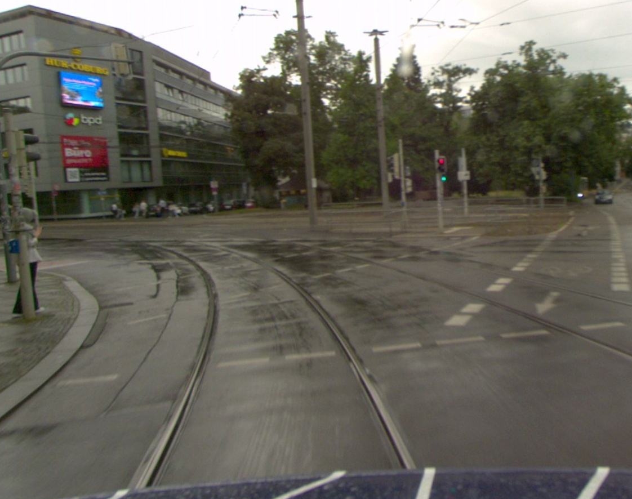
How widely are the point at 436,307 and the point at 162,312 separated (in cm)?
469

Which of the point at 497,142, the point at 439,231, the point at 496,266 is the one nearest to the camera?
the point at 496,266

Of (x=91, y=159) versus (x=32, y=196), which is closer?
(x=32, y=196)

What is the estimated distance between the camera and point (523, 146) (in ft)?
127

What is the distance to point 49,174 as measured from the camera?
178 feet

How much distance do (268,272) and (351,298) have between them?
4562mm

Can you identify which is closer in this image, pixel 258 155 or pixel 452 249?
pixel 452 249

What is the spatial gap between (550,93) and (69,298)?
150 ft

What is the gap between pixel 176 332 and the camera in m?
7.92

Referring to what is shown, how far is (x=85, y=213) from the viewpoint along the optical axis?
188 ft

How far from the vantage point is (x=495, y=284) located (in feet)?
30.0

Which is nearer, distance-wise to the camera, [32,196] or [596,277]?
[596,277]

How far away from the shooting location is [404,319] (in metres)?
7.11

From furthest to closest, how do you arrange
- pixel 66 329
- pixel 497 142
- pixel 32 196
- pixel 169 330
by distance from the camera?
1. pixel 497 142
2. pixel 32 196
3. pixel 66 329
4. pixel 169 330

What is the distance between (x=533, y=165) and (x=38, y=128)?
149 feet

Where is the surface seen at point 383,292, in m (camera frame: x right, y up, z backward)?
(1.30, -0.78, -9.29)

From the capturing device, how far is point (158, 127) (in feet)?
206

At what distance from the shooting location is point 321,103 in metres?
60.8

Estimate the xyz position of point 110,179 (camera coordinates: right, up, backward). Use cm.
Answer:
(-2064, 761, -6014)

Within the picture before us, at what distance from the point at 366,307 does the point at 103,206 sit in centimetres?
5527

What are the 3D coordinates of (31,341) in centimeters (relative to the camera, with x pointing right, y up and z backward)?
(-369, -121, -816)

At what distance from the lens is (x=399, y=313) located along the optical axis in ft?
25.0

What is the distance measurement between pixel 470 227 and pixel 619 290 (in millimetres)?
14917
